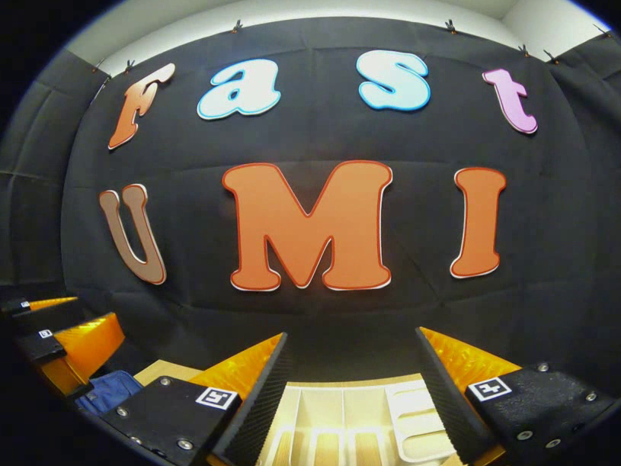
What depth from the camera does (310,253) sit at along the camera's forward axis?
50.5cm

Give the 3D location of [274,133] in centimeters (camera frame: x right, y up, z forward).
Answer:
(-8.3, 24.2, 49.0)

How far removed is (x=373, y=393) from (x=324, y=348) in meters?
0.226

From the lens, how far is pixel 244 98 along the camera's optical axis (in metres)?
0.496

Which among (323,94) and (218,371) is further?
(323,94)

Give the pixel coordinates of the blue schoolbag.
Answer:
(109, 391)

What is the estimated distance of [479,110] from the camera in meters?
0.439

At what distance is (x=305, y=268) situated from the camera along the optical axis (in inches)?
20.18

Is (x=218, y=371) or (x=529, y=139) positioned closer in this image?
(x=218, y=371)

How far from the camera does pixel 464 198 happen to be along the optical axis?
18.27 inches

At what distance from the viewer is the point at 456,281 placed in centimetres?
49.6

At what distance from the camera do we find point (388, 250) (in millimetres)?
495

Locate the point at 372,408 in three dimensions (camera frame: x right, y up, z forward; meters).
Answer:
(0.104, -0.393, 0.353)

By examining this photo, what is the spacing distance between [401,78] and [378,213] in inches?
15.46

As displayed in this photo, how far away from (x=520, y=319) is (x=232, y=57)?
1.226 meters

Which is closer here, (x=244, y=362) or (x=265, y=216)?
(x=244, y=362)

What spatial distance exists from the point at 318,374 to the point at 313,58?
0.971 metres

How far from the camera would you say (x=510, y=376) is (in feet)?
0.170

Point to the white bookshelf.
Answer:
(349, 444)
